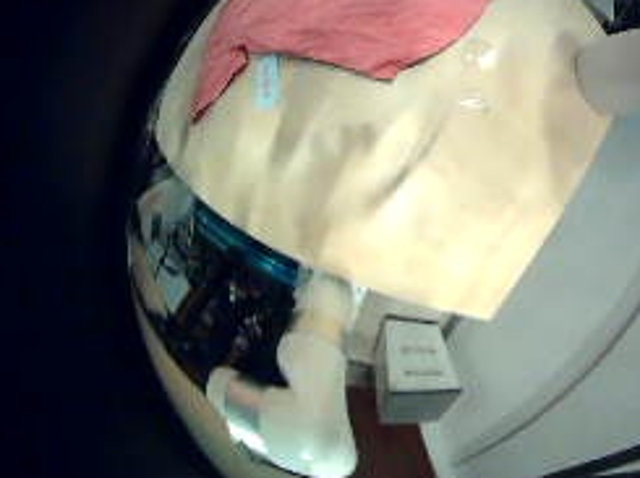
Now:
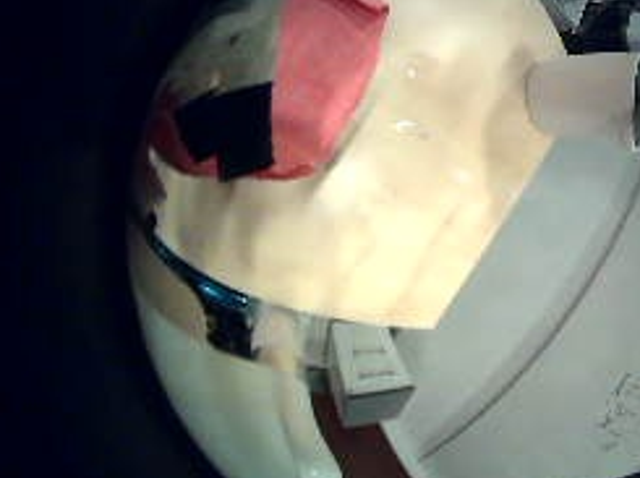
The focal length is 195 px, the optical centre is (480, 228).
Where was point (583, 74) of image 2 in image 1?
[626, 49]
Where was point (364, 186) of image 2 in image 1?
[430, 159]
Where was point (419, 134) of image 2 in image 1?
[480, 111]
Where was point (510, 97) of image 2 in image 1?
[563, 77]
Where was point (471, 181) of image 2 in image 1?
[533, 159]
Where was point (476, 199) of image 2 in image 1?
[539, 179]
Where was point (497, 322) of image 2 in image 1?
[555, 326]
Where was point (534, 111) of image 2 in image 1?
[586, 88]
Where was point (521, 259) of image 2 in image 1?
[582, 259]
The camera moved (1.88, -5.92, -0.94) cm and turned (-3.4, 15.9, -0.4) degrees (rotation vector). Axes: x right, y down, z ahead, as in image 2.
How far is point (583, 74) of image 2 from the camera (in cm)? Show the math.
Same point in image 1: (626, 49)
Lens distortion: too large to triangulate
Depth ~ 24.0 cm
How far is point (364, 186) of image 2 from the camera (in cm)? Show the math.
Same point in image 1: (430, 159)
Lens distortion: too large to triangulate
Depth ~ 24.7 cm
